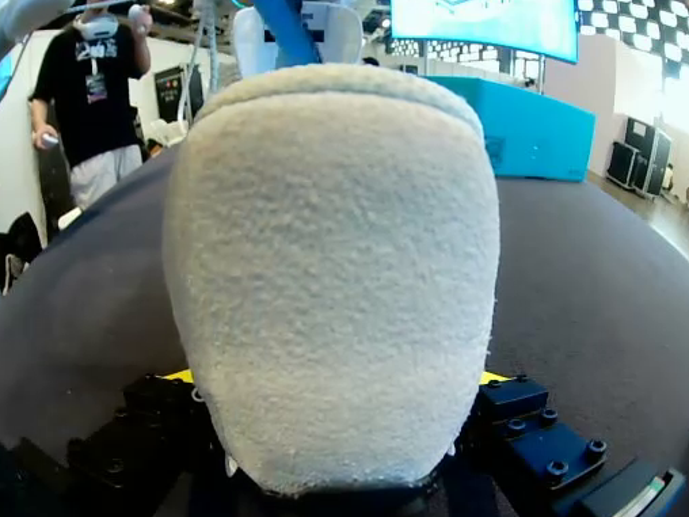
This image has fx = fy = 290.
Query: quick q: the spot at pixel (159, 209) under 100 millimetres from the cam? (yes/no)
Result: no
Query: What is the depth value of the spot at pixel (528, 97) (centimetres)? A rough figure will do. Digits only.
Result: 30
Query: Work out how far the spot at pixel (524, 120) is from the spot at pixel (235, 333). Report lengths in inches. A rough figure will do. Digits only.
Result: 18
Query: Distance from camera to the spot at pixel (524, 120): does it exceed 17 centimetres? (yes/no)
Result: yes
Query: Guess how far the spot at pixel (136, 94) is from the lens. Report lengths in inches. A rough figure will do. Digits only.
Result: 117
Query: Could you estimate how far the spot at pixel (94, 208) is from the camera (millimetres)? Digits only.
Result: 348
